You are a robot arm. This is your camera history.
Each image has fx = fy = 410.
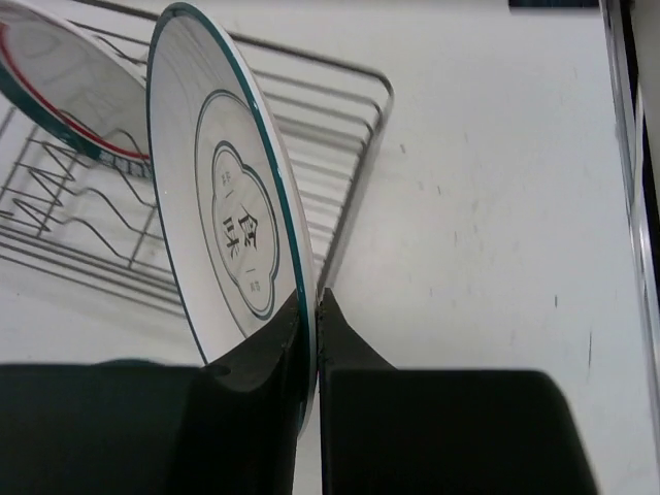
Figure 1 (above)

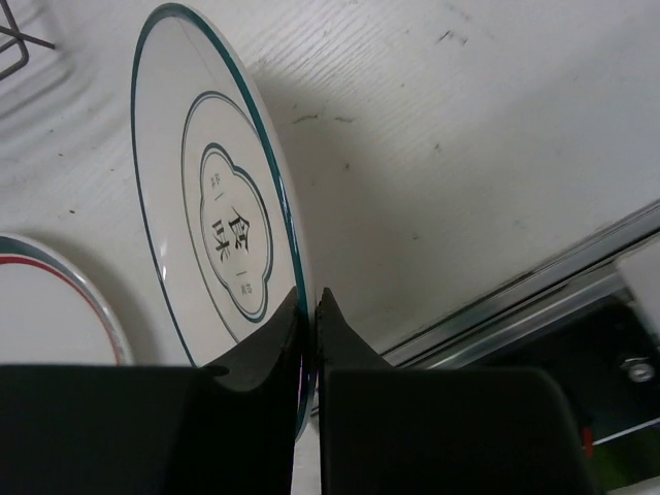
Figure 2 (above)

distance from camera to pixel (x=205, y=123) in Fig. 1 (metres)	0.177
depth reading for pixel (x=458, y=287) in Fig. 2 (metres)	0.230
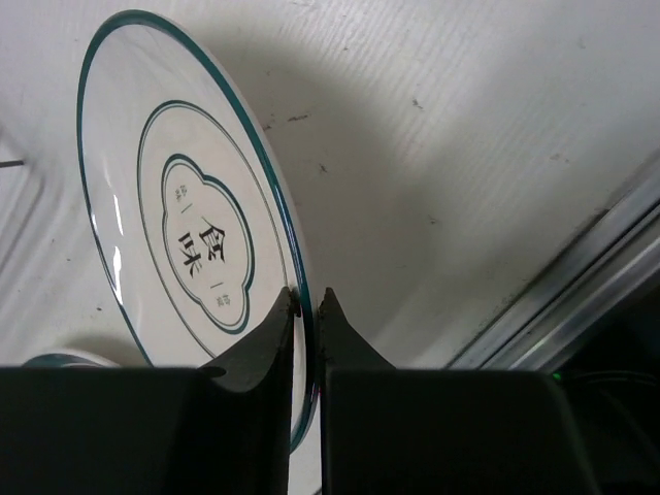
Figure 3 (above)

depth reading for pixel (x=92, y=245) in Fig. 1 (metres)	0.446
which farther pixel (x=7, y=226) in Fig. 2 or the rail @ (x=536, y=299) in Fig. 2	pixel (x=7, y=226) in Fig. 2
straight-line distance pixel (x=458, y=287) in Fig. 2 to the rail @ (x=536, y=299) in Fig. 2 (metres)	0.045
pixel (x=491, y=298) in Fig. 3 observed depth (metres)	0.183
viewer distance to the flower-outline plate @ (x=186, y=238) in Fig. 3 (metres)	0.215
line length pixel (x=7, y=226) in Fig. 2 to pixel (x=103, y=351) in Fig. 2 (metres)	0.117
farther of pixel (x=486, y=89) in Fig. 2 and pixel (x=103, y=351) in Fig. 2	pixel (x=103, y=351) in Fig. 2
